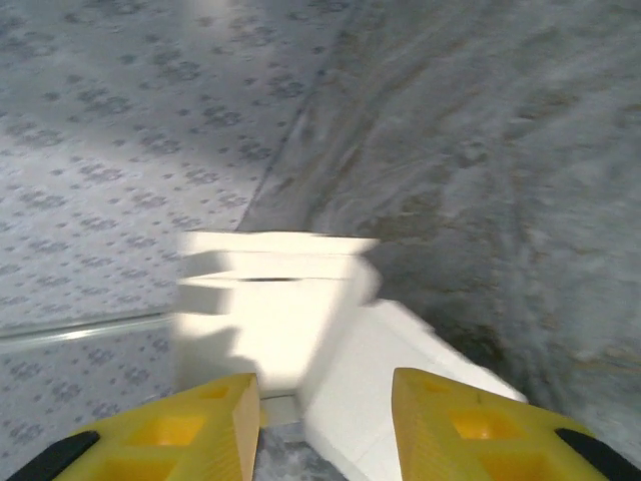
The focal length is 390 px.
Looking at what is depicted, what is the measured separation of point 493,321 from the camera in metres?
0.300

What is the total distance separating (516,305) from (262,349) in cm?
21.0

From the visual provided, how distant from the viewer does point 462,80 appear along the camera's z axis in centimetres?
31.0

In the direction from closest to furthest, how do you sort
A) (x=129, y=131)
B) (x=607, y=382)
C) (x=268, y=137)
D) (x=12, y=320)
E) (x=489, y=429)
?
(x=489, y=429) < (x=607, y=382) < (x=129, y=131) < (x=268, y=137) < (x=12, y=320)

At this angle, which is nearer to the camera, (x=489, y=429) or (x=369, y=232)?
(x=489, y=429)

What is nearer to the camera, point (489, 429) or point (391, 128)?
point (489, 429)

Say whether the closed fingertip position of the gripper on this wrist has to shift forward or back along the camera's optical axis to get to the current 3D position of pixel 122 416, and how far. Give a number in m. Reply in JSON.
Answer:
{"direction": "back", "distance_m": 0.023}

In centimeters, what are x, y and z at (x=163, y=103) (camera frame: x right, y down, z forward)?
(-17.9, -15.6, 44.1)

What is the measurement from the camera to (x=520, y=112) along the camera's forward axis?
0.894 ft

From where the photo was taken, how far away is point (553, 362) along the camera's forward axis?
264 millimetres

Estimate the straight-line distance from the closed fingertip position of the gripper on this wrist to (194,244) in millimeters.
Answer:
180

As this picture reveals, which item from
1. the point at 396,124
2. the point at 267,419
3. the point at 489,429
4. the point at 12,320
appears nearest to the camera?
the point at 489,429

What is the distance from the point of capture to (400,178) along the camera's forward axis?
37.3 cm

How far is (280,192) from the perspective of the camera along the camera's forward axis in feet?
1.892

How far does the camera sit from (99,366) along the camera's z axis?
2.713 feet

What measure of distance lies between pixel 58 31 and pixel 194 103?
0.144m

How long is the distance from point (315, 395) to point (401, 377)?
1.036 ft

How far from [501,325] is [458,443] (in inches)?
10.35

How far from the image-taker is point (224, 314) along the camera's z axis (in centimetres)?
30.3

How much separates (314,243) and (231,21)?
26.1 centimetres

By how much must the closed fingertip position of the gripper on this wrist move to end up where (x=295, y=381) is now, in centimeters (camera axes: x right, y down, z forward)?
(-2.7, 10.6, 30.1)

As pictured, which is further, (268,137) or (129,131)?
(268,137)

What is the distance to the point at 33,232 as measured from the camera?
1.817 feet

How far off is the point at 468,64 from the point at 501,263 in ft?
0.513

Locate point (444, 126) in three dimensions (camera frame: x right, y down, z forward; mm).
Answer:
(103, -96, 328)

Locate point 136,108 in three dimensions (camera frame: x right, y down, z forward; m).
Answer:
(-0.208, -0.148, 0.436)

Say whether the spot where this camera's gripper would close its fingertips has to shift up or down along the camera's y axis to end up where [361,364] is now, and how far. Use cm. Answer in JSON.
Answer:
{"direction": "down", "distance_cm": 6.6}
